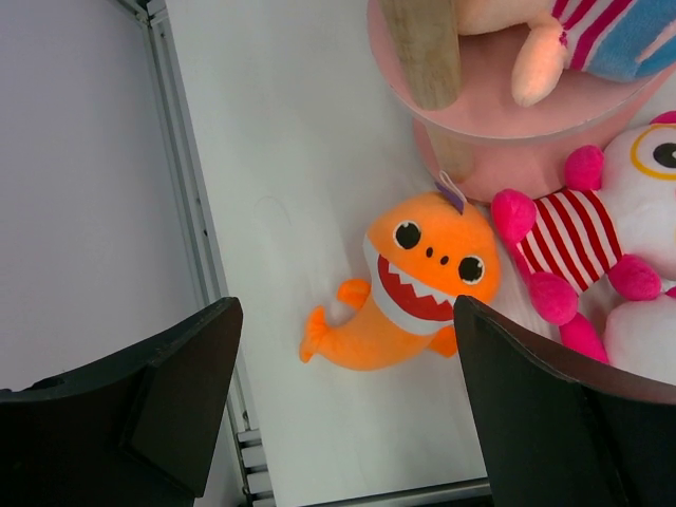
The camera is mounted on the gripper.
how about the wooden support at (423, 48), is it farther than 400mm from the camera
No.
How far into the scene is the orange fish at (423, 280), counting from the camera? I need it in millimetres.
330
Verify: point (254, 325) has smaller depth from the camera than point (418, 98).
No.
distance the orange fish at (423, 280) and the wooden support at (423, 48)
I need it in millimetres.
189
